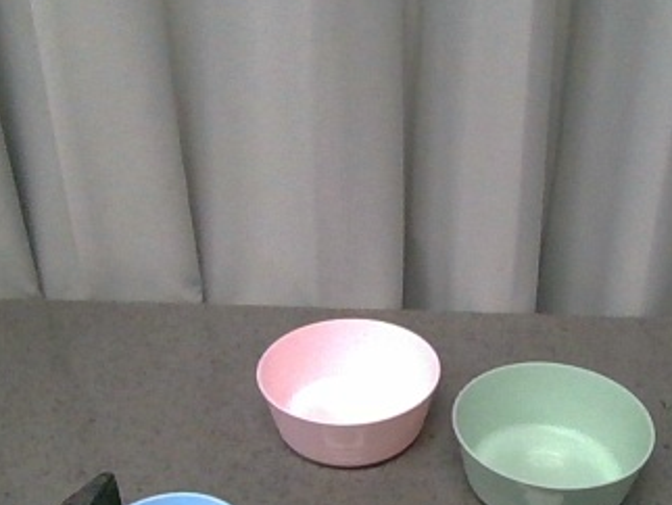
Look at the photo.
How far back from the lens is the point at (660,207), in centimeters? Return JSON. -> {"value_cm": 64.9}
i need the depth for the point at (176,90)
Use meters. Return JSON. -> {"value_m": 0.651}
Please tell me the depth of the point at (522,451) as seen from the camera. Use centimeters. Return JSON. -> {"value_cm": 52.6}
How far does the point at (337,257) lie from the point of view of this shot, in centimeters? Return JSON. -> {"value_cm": 68.5}
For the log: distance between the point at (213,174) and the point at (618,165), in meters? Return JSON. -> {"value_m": 0.324}
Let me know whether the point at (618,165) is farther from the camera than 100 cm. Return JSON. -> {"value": false}
